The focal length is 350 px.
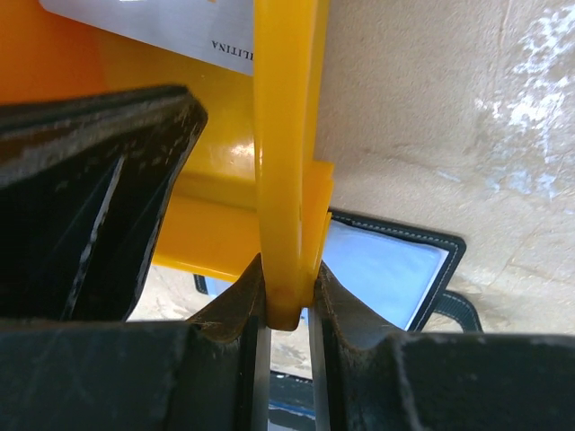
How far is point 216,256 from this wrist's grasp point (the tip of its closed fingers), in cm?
3.9

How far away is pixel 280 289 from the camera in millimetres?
100

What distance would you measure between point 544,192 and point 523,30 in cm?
6.8

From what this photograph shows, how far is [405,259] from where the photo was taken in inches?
7.33

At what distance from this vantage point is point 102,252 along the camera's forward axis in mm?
108

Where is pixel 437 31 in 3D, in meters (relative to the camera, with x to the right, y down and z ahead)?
(0.050, -0.066, 0.122)

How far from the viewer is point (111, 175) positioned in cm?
9.8

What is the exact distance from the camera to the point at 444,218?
171 mm

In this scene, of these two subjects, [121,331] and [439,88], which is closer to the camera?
[121,331]

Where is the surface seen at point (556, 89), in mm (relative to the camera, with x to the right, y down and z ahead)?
(93, -47, 124)

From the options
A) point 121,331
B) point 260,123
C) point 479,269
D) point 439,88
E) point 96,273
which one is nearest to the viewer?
point 121,331

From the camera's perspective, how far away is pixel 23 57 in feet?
0.416

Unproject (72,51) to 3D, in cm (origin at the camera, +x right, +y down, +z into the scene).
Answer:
(-9.1, -6.9, 14.2)

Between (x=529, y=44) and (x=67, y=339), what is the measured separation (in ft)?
0.489

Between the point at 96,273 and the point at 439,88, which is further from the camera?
the point at 439,88

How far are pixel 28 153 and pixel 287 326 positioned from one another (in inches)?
3.18

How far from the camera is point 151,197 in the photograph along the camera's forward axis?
118 mm

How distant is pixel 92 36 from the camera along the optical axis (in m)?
0.148

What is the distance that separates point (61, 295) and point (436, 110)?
14.2 centimetres

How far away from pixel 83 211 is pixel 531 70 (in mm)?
152

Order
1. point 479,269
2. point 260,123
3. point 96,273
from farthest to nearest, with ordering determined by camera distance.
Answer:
1. point 479,269
2. point 96,273
3. point 260,123

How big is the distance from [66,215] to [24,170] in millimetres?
18

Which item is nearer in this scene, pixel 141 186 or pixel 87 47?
pixel 141 186

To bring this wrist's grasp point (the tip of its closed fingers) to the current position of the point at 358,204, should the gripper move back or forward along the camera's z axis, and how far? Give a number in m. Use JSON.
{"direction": "forward", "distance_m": 0.030}

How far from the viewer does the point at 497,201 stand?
0.518 feet

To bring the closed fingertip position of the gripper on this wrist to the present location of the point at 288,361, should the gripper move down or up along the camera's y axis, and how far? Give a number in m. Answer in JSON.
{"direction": "down", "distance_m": 0.105}

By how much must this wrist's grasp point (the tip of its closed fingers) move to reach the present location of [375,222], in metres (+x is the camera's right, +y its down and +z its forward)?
(0.043, -0.017, 0.032)
